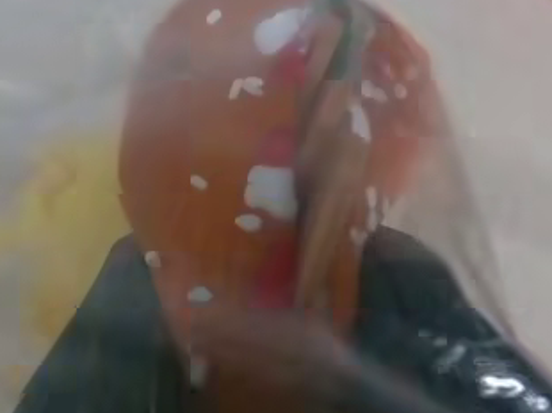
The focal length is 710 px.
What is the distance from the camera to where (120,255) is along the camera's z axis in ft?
0.225

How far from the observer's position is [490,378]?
0.069 m

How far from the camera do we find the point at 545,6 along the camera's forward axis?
0.290 m

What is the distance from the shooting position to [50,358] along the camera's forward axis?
0.067 meters

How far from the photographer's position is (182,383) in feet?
0.218

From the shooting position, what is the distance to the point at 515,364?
7.1 centimetres

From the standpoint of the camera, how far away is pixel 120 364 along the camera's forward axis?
0.066 metres
